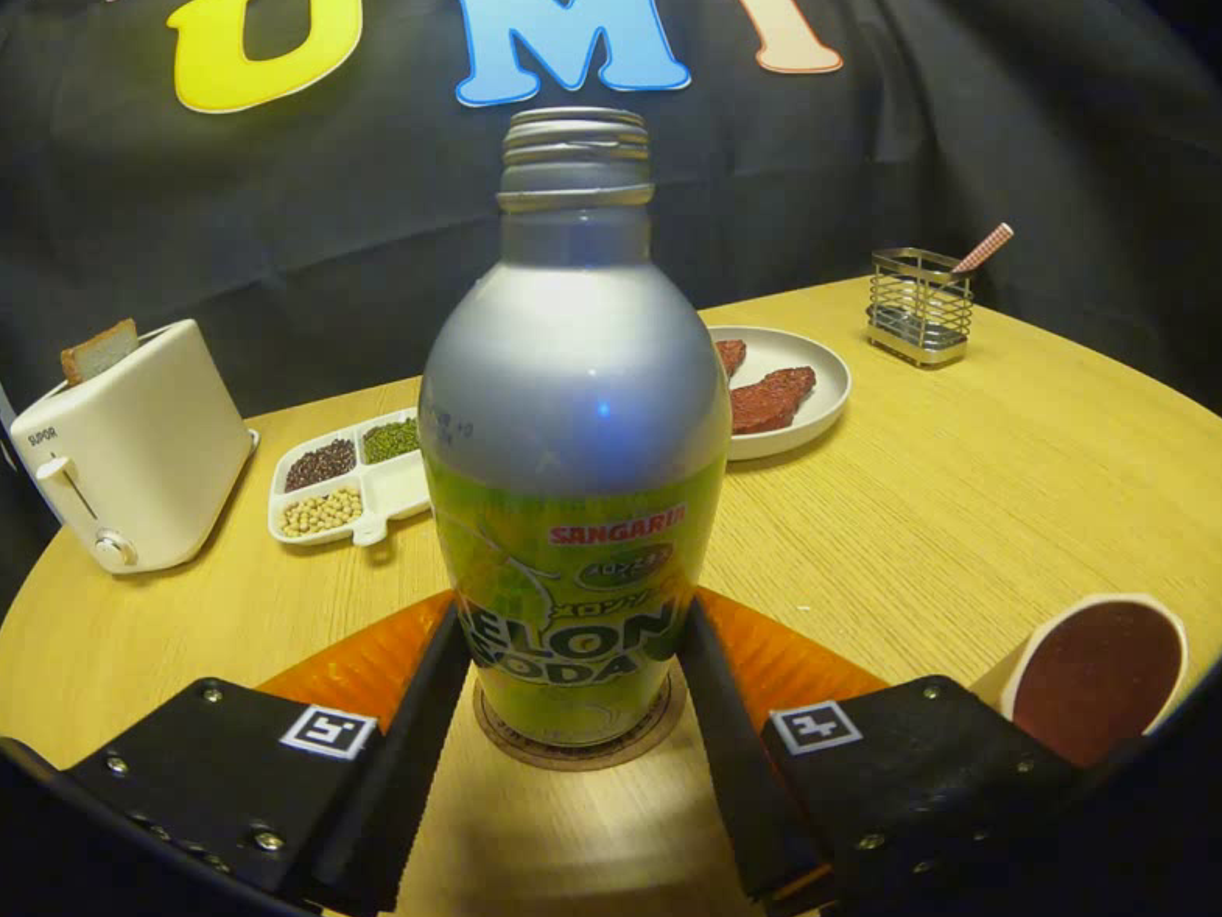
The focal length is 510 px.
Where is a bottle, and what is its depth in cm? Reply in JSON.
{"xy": [578, 413], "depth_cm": 7.5}
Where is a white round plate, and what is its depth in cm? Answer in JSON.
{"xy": [779, 351], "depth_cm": 38.7}
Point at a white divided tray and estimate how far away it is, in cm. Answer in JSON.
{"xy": [391, 483], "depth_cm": 30.2}
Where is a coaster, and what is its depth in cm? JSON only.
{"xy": [570, 760], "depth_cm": 13.0}
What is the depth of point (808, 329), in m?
0.463
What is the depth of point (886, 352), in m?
0.388
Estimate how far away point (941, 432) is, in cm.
27.0
